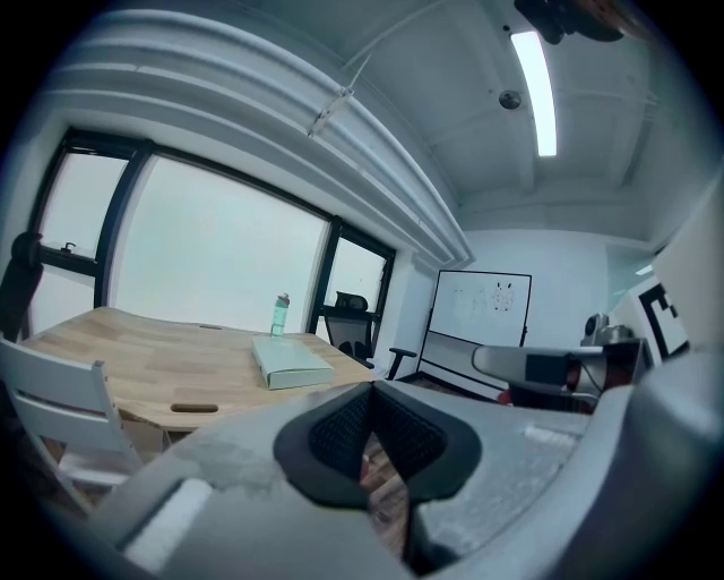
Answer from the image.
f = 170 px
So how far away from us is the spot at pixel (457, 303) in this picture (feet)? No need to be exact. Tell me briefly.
Depth: 7 feet.
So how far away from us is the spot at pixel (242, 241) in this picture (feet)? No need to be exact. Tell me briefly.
Depth: 4 feet.
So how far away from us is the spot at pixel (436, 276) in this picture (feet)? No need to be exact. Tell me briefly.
Depth: 8 feet.
